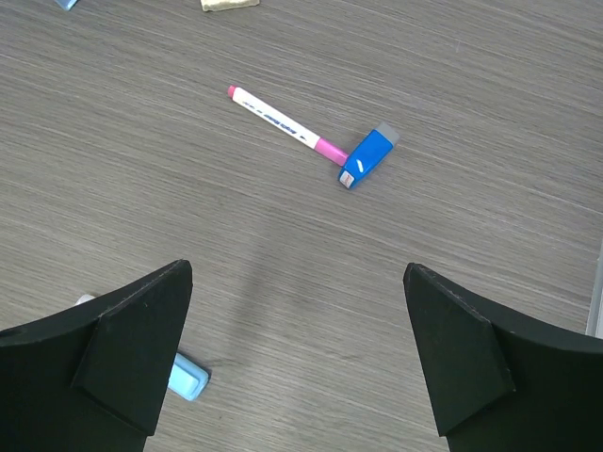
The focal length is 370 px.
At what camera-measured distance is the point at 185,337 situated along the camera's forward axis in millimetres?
293

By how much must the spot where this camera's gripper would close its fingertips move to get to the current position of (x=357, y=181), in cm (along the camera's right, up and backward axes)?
(4.6, 5.3, -14.2)

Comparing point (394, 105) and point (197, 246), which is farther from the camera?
point (394, 105)

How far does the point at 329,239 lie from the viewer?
31.5cm

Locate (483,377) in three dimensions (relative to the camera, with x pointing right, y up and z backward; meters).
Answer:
(0.042, -0.035, -0.085)

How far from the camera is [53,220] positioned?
303 mm

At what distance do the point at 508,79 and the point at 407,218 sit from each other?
178 mm

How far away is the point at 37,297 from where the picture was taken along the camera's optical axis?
0.956 feet

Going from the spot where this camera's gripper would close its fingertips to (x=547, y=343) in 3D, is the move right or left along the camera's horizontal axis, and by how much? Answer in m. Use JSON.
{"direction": "right", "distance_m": 0.049}

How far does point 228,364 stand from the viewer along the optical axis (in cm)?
29.1

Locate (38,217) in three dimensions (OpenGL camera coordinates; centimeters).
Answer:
(-22.0, 0.6, -30.3)

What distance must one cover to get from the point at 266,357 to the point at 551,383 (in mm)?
255

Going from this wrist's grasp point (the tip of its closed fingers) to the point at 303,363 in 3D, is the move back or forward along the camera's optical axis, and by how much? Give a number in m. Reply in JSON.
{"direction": "forward", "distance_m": 0.145}

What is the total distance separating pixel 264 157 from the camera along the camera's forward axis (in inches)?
12.81

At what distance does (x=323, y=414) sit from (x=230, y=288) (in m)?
0.124

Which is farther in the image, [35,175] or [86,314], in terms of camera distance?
[35,175]

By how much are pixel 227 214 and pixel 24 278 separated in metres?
0.170

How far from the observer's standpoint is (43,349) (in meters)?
0.065

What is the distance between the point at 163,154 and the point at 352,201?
0.557ft

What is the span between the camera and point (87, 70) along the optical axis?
33.0 cm

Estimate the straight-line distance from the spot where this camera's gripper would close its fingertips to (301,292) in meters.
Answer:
0.160

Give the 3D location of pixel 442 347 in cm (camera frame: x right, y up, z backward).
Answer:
(4.2, -3.6, -10.9)

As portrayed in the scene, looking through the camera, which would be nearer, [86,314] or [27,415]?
[27,415]

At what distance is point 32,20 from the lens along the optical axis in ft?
1.103

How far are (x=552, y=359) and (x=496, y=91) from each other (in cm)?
35.9

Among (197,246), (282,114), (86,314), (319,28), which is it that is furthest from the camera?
(319,28)

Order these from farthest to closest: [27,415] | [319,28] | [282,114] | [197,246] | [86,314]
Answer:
[319,28], [282,114], [197,246], [86,314], [27,415]
